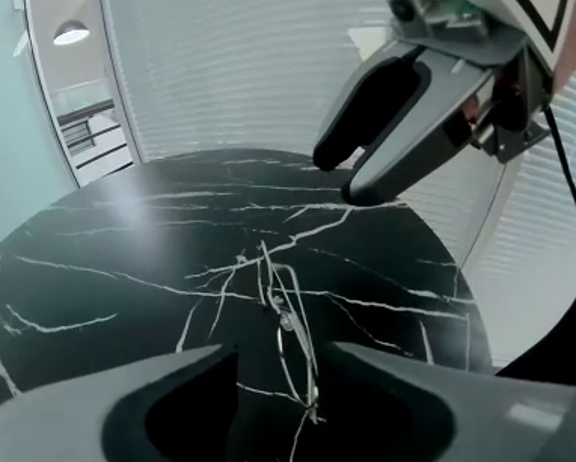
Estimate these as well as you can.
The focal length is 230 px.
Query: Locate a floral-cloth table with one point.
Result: The camera can't see the floral-cloth table from here.
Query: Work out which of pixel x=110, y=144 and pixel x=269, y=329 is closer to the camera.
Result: Pixel x=269, y=329.
